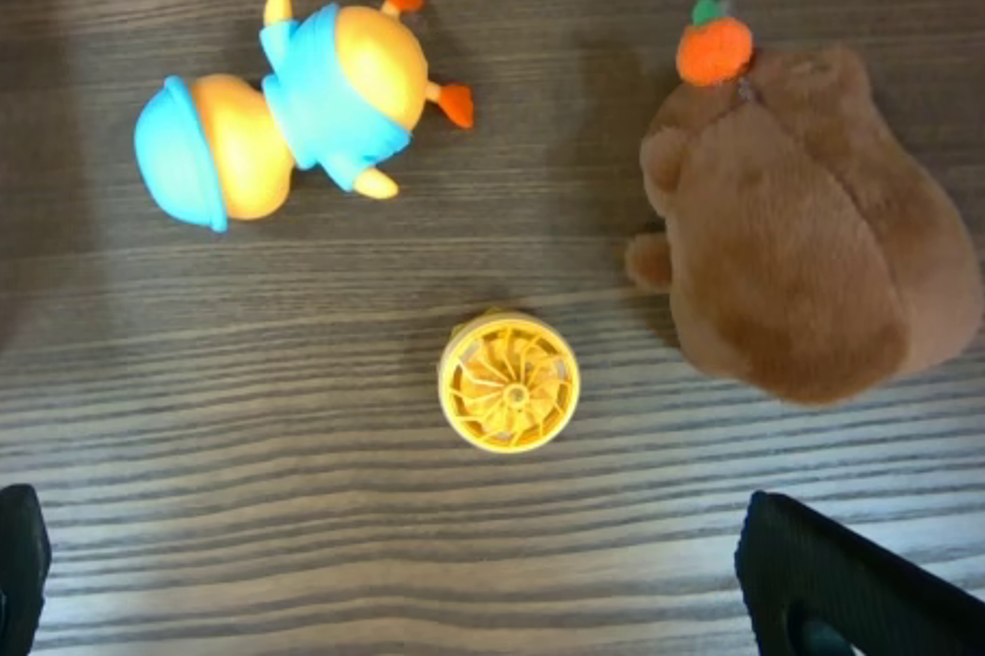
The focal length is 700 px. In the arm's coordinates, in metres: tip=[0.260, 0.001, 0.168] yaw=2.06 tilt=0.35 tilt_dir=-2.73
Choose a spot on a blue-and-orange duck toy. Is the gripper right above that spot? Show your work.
Blue-and-orange duck toy: at (223, 134)
Spot straight below the gripper: (387, 316)
Offset right in the picture ≈ -0.054 m
Offset up in the picture ≈ 0.065 m
Picture right, in the arm's axes = (cos(yaw), sin(yaw)) = (cos(2.06), sin(2.06)) = (-0.470, 0.883)
Picture up, in the arm's axes = (-sin(yaw), cos(yaw)) = (-0.883, -0.470)
Move = offset right × picture right + offset up × picture up = -0.054 × (-0.470, 0.883) + 0.065 × (-0.883, -0.470) = (-0.032, -0.078) m
Goal = tip + move = (0.260, 0.001) + (-0.032, -0.078) = (0.228, -0.077) m
Length of the move = √((-0.032)² + (-0.078)²) = 0.084 m
Lined up (within 0.02 m)? 0.084 ≥ 0.02, so no
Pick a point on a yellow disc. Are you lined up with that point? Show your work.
Yellow disc: at (506, 367)
Spot straight below the gripper: (387, 316)
Offset right in the picture ≈ 0.043 m
Offset up in the picture ≈ -0.015 m
Picture right, in the arm's axes = (cos(yaw), sin(yaw)) = (cos(2.06), sin(2.06)) = (-0.470, 0.883)
Picture up, in the arm's axes = (-sin(yaw), cos(yaw)) = (-0.883, -0.470)
Move = offset right × picture right + offset up × picture up = 0.043 × (-0.470, 0.883) + (-0.015) × (-0.883, -0.470) = (-0.007, 0.045) m
Goal = tip + move = (0.260, 0.001) + (-0.007, 0.045) = (0.253, 0.046) m
Length of the move = √((-0.007)² + 0.045²) = 0.046 m
Lined up (within 0.02 m)? 0.046 ≥ 0.02, so no
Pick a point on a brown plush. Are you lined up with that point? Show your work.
Brown plush: at (815, 266)
Spot straight below the gripper: (387, 316)
Offset right in the picture ≈ 0.115 m
Offset up in the picture ≈ 0.027 m
Picture right, in the arm's axes = (cos(yaw), sin(yaw)) = (cos(2.06), sin(2.06)) = (-0.470, 0.883)
Picture up, in the arm's axes = (-sin(yaw), cos(yaw)) = (-0.883, -0.470)
Move = offset right × picture right + offset up × picture up = 0.115 × (-0.470, 0.883) + 0.027 × (-0.883, -0.470) = (-0.078, 0.089) m
Goal = tip + move = (0.260, 0.001) + (-0.078, 0.089) = (0.182, 0.090) m
Length of the move = √((-0.078)² + 0.089²) = 0.118 m
Lined up (within 0.02 m)? 0.118 ≥ 0.02, so no
